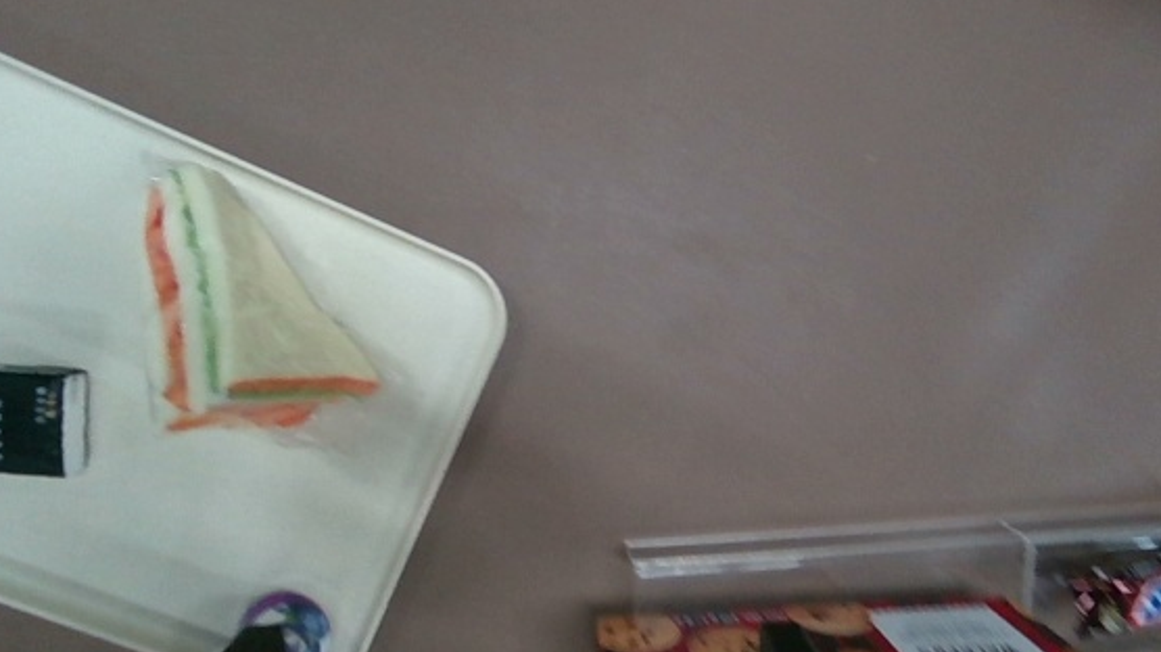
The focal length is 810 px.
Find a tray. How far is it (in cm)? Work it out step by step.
Position in the image: (51, 521)
Edges: (16, 606), (215, 151)
Apparent size = √((215 - 16)² + (606 - 151)²) = 497 px
Actual size ≈ 27.1 cm
Distance = focal length · actual size / apparent size = 810 · 27.1 / 497 = 44.2 cm
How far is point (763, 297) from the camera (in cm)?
45.9
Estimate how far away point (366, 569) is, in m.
0.452
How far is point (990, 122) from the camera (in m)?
0.461
